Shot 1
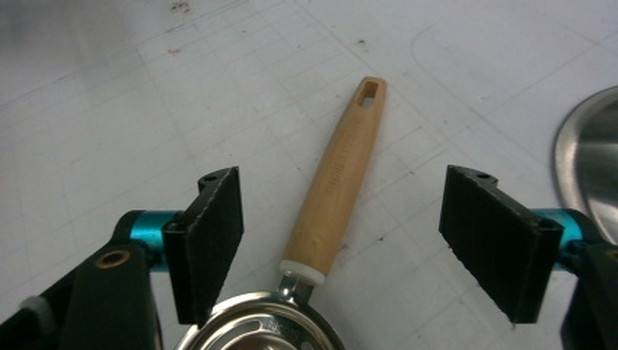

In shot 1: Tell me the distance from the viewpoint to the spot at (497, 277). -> Roughly 7.1 cm.
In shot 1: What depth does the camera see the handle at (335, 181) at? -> Roughly 14.6 cm.
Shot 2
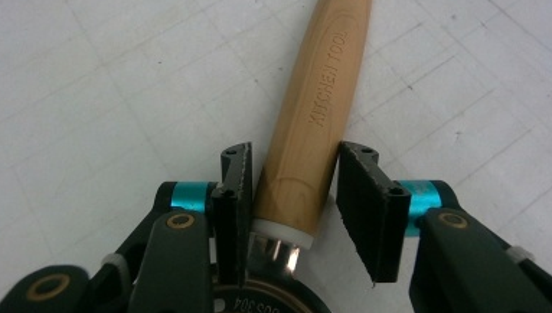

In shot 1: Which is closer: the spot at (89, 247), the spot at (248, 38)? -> The spot at (89, 247).
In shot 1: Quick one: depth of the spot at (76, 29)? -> Roughly 26.1 cm.
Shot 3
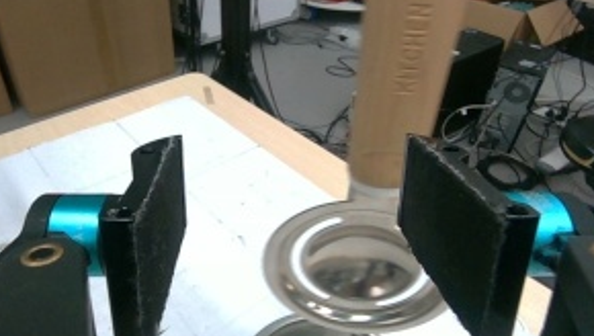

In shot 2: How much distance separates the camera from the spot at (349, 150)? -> Roughly 8.7 cm.
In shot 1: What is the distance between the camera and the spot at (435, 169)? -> Roughly 16.2 cm.
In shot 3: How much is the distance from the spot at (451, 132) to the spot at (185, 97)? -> Roughly 132.6 cm.
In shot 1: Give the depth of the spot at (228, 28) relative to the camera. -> Roughly 24.2 cm.
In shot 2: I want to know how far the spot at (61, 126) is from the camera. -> Roughly 11.7 cm.
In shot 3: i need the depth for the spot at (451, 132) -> Roughly 180.1 cm.
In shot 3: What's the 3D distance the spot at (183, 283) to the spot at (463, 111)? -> Roughly 153.8 cm.
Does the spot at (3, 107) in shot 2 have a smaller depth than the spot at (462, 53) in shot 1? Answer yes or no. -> Yes.
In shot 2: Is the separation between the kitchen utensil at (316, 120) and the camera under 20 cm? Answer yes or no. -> Yes.
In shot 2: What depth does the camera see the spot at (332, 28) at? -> Roughly 11.1 cm.
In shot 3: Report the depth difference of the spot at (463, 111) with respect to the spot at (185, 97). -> Roughly 101.2 cm.
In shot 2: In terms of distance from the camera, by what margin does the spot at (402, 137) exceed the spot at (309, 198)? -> Roughly 2.6 cm.
